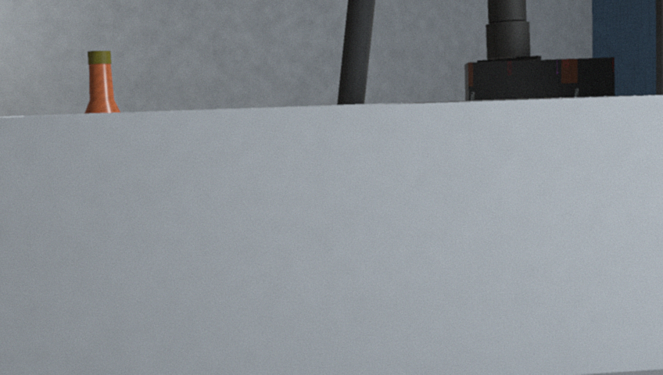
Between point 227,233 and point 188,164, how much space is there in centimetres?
6.0

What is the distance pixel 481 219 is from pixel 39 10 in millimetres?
3043

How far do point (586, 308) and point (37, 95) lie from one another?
3038 millimetres

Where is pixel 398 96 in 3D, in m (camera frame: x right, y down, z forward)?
(0.310, -0.422, 4.309)

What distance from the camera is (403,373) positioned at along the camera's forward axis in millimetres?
728

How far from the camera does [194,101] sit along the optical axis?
378.1 cm

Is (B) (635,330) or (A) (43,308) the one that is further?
(B) (635,330)

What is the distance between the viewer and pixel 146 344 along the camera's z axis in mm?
705

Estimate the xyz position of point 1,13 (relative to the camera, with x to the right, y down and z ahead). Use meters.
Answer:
(-1.194, -0.630, 3.369)

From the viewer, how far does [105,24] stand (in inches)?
140.54

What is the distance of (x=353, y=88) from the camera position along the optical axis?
5.116ft

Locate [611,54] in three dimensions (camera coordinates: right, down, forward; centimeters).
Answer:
(145.6, -69.5, 484.6)

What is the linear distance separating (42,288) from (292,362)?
0.645 ft

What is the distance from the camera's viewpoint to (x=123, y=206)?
694 millimetres

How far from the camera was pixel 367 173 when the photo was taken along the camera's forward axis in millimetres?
711

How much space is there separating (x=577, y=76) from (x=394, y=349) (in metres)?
0.657

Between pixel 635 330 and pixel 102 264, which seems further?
pixel 635 330

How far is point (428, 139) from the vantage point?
0.714 m

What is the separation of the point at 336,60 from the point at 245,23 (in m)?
0.466

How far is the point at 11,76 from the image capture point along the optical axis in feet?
11.153
